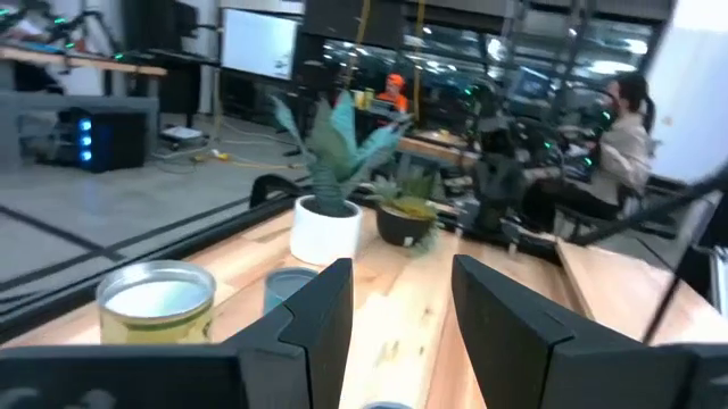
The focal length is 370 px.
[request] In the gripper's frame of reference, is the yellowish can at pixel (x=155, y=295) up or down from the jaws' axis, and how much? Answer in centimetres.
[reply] Go 7.7 centimetres down.
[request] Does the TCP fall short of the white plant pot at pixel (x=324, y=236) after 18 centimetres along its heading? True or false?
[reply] True
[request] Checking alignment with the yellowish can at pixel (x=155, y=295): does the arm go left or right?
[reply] The answer is left.
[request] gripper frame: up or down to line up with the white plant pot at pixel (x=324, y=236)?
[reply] Shift down.
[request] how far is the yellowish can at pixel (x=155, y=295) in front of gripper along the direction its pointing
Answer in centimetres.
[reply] 10.4 centimetres from the fingertips.
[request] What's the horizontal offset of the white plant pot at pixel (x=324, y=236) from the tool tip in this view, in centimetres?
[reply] From here, 7.0 centimetres left.
